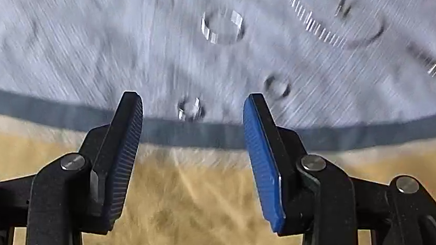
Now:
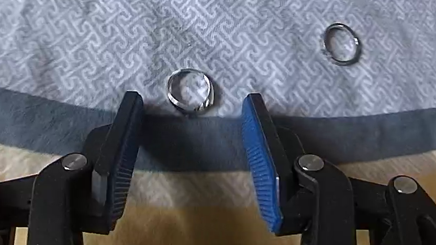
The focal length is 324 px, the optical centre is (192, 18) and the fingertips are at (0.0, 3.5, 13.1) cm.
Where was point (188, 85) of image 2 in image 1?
[188, 106]
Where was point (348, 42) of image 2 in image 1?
[282, 84]
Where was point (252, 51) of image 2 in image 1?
[223, 89]
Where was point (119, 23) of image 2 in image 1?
[152, 72]
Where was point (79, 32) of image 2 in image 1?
[130, 78]
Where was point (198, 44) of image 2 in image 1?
[194, 84]
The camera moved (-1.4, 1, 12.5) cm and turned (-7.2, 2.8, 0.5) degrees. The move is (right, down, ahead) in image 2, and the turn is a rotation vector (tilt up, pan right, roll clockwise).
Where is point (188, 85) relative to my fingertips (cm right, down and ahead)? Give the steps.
Match in image 1: (188, 106)
Lens distortion: small
Without the rotation = (188, 106) rotated by (7.2, -2.8, -0.5) degrees = (173, 64)
Shift in y = 64 − 85 = -21 px
Pixels from centre = 64 − 18 = 46 px
Depth = (focal length × move down − pixels from centre × move ahead) ÷ shift = (324 × 1 − 46 × 12.5) ÷ (-21) = (324 − 575) ÷ (-21) = -251 ÷ (-21) = 12.0 cm
Right of the camera = (x − centre x) × depth ÷ focal length = (188 − 192) × 12.0 ÷ 324 = -0.1 cm
Down from the camera = (y − centre y) × depth ÷ focal length = (85 − 18) × 12.0 ÷ 324 = 2.5 cm
Offset = (right, down, depth) − fingertips = (-0.1, 2.5, 12.0) − (0.0, 3.5, 13.1) = (-0.1, -1.0, -1.1) cm
Between the fingers? maybe
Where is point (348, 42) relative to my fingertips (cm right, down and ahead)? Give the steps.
Match in image 1: (282, 84)
Lens distortion: too large to triangulate
Depth by eye ≈ 14.8 cm
Right of the camera ≈ 7.8 cm
Down from the camera ≈ 1.2 cm
Offset = (right, down, depth) − fingertips = (7.8, 1.2, 14.8) − (0.0, 3.5, 13.1) = (7.8, -2.3, 1.7) cm
Between the fingers? no
